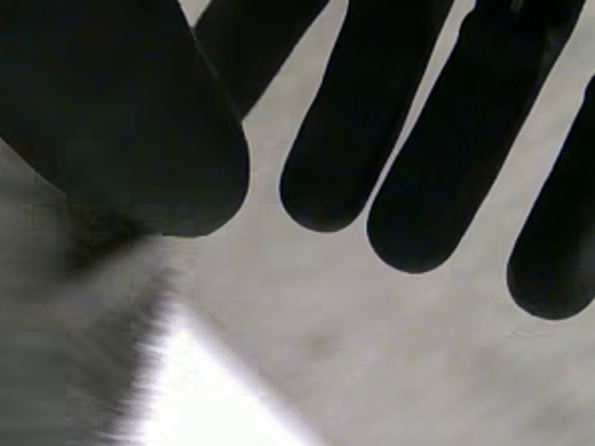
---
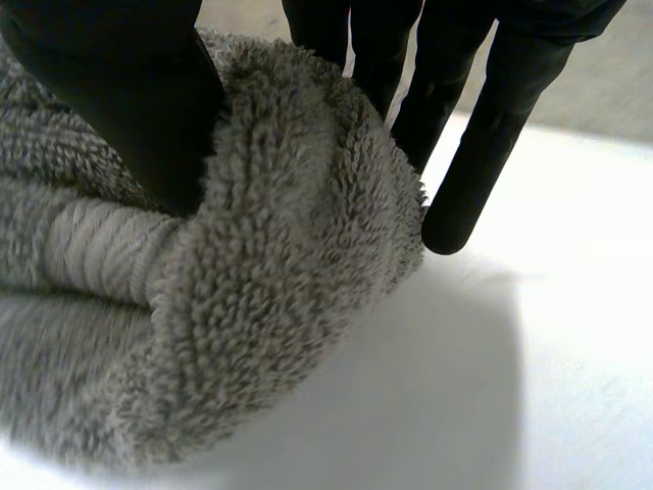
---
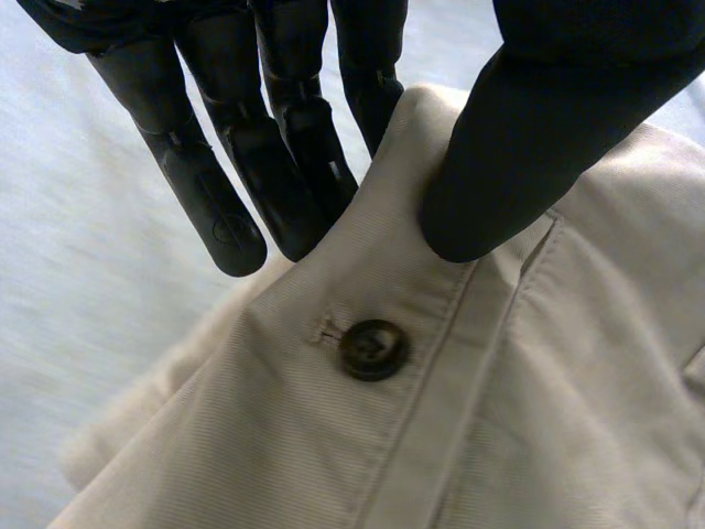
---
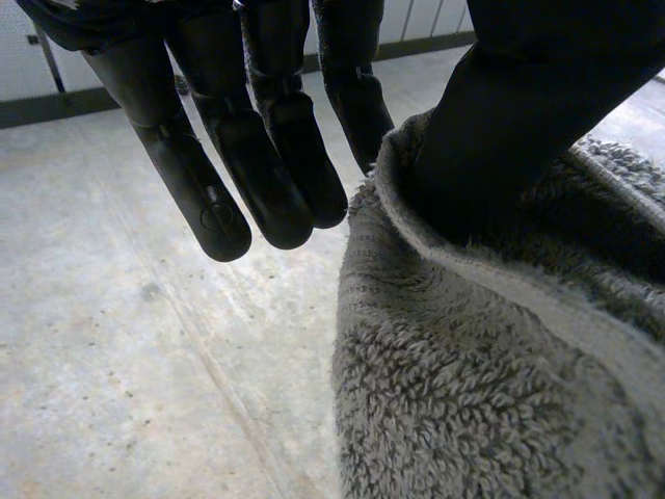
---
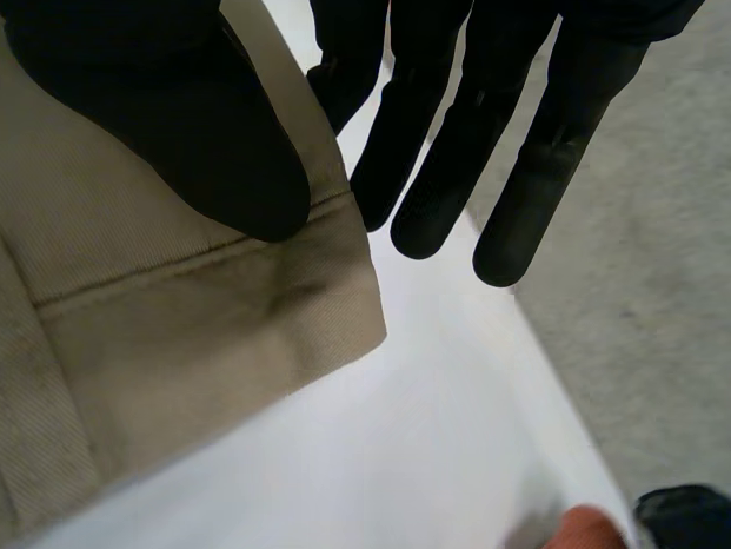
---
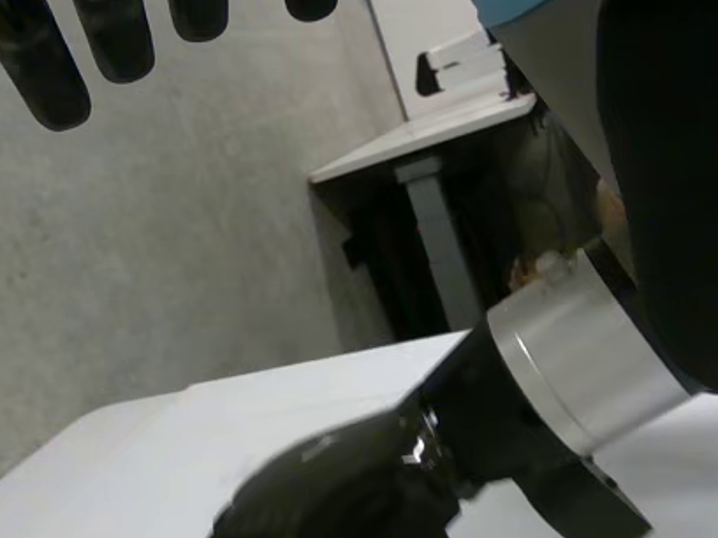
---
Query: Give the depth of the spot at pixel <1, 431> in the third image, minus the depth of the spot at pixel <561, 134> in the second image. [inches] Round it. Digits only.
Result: -5
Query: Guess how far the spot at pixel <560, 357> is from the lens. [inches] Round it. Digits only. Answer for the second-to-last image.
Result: 23
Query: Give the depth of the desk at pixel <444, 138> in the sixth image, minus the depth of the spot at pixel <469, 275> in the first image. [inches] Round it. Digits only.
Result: 43
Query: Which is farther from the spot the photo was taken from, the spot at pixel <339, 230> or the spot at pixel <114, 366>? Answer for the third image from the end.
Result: spot at pixel <339, 230>
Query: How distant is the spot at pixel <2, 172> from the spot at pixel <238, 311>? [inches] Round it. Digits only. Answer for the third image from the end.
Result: 29
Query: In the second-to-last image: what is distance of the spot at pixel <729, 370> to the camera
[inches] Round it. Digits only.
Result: 20
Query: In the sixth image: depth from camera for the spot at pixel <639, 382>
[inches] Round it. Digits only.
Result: 9
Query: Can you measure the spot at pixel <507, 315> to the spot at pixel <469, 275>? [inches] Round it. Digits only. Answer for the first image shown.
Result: 2
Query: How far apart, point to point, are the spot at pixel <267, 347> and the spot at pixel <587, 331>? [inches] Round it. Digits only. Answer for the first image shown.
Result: 11
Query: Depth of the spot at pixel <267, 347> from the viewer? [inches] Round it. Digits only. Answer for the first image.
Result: 28
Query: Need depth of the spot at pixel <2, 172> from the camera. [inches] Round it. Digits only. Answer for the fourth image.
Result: 41
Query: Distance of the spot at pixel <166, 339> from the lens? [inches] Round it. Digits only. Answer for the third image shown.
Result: 22
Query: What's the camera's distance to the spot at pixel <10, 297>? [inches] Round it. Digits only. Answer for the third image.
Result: 19
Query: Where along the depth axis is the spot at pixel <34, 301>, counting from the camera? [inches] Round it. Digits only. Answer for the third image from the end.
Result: 32
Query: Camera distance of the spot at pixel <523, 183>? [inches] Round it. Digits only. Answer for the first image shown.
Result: 25
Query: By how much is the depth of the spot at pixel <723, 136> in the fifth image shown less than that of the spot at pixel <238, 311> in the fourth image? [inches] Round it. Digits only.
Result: 16
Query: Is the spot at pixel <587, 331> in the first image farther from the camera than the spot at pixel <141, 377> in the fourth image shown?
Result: no
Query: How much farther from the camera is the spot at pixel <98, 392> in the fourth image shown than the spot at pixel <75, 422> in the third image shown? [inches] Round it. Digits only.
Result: 9
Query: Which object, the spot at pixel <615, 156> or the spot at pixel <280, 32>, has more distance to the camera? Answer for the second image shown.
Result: spot at pixel <280, 32>
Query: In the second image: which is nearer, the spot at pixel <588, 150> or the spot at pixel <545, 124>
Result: spot at pixel <588, 150>
